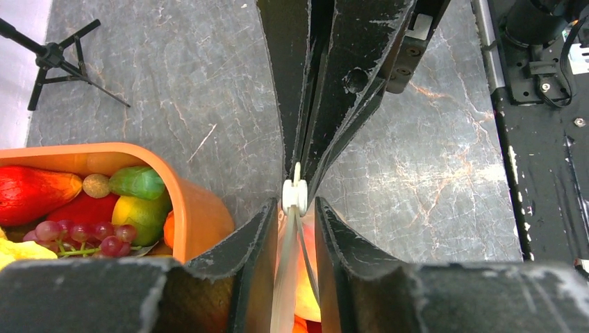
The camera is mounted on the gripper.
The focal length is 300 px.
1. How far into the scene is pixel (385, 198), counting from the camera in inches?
14.6 in
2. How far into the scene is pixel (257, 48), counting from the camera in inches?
17.8 in
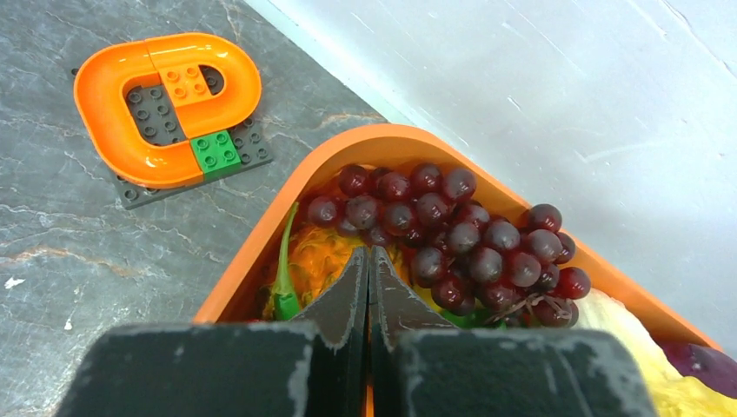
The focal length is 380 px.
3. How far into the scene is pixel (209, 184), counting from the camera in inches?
13.1 in
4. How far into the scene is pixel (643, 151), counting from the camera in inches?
12.8 in
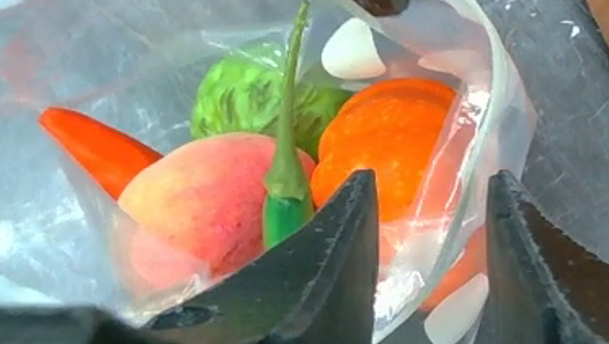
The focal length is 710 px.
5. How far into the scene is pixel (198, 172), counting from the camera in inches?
9.3 in
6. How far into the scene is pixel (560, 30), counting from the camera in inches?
15.4 in
